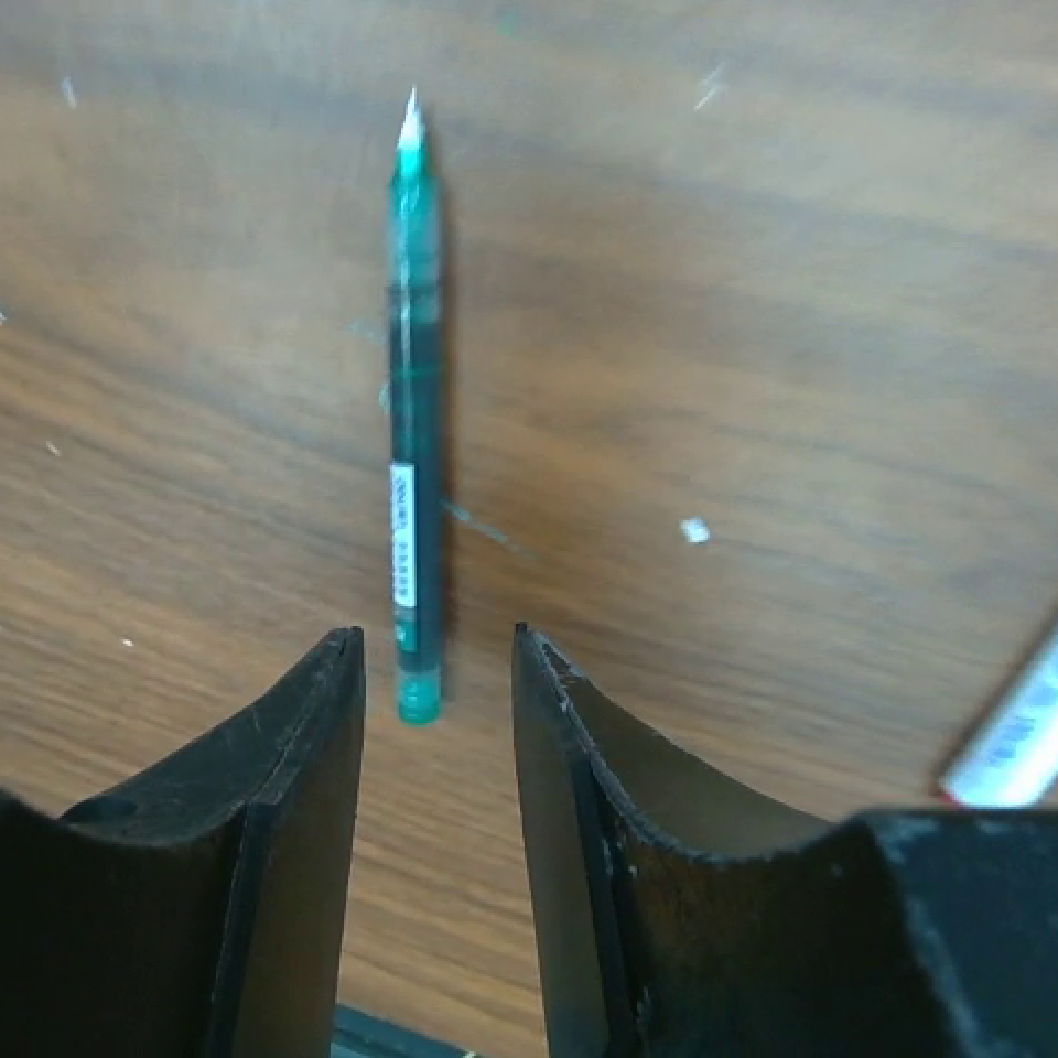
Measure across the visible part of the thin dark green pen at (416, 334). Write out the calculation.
Physical span: about 12.5 cm
Opposite edges: (416, 93), (416, 724)
Apparent span = 724 - 93 = 631 px
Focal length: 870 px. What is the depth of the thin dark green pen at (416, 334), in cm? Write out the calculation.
Distance = focal length * physical span / apparent span = 870 * 12.5 / 631 = 17.2 cm
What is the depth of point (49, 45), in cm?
15.9
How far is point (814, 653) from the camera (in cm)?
17.7
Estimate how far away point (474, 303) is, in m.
0.163
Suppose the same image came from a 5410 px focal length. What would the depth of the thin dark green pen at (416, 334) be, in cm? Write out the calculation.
Distance = focal length * physical span / apparent span = 5410 * 12.5 / 631 = 107.2 cm
